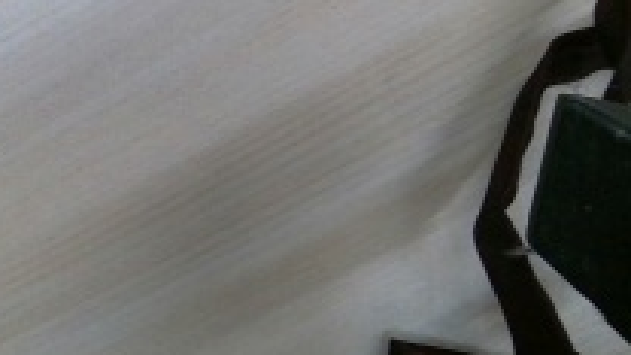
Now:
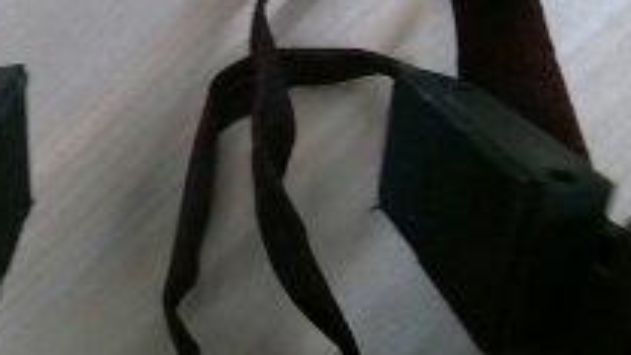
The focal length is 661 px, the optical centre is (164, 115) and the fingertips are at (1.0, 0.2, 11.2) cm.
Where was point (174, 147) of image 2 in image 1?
[492, 96]
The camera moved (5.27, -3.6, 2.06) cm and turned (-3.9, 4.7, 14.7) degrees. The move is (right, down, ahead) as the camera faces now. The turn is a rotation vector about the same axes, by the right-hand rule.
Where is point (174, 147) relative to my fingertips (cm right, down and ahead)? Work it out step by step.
Match in image 1: (492, 96)
Lens distortion: small
Corrected for the turn = (492, 96) rotated by (3.9, -4.7, -14.7) degrees = (409, -21)
Shift in x = 409 - 174 = 235 px
Pixels from centre = 409 - 164 = 245 px
Depth = (focal length × move right - pixels from centre × move ahead) / shift = (661 × 5.27 - 245 × 2.06) / 235 = (3483.47 - 504.7) / 235 = 2978.77 / 235 = 12.7 cm
Right of the camera = (x - centre x) × depth / focal length = (174 - 164) × 12.7 / 661 = 0.2 cm
Down from the camera = (y - centre y) × depth / focal length = (147 - 115) × 12.7 / 661 = 0.6 cm
Offset = (right, down, depth) - fingertips = (0.2, 0.6, 12.7) - (1.0, 0.2, 11.2) = (-0.8, 0.4, 1.5) cm
If I closed now, would that point be between the fingertips? maybe
